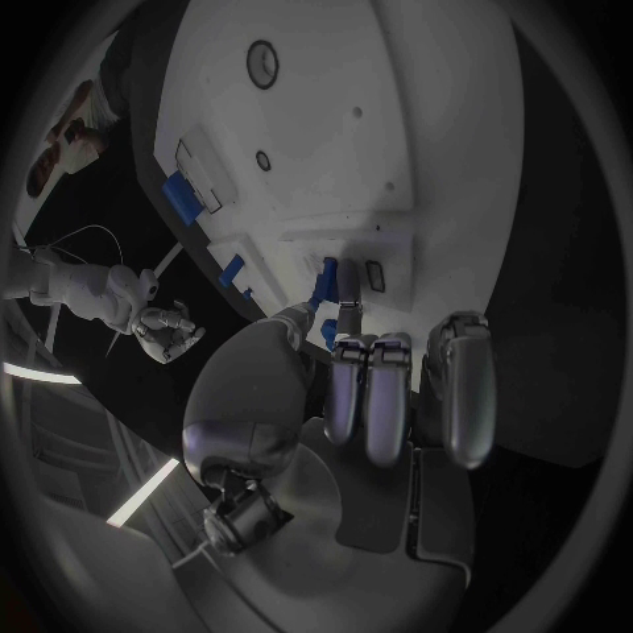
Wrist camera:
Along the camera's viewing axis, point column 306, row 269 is 6.6 in out.
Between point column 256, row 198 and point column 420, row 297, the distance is 6.0 in.
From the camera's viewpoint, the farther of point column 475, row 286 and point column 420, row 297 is point column 420, row 297.
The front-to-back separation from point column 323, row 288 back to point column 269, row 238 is 1.8 in.
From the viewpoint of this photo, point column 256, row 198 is 5.7 in away.
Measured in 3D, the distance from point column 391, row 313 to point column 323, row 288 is 2.5 in.
